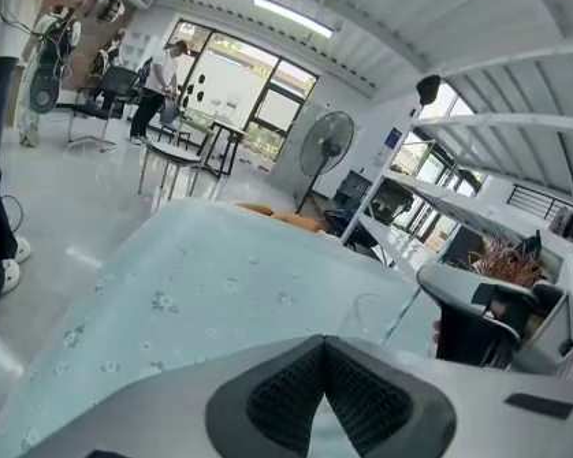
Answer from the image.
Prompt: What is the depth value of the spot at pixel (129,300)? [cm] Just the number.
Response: 19.5

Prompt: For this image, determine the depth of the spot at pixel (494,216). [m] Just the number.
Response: 0.496

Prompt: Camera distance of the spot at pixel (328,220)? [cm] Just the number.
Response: 194.8

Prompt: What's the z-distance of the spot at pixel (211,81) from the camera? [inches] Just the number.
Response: 156.6

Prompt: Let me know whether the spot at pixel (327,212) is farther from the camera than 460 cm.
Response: No.

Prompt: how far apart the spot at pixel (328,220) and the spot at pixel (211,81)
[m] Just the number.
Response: 4.290

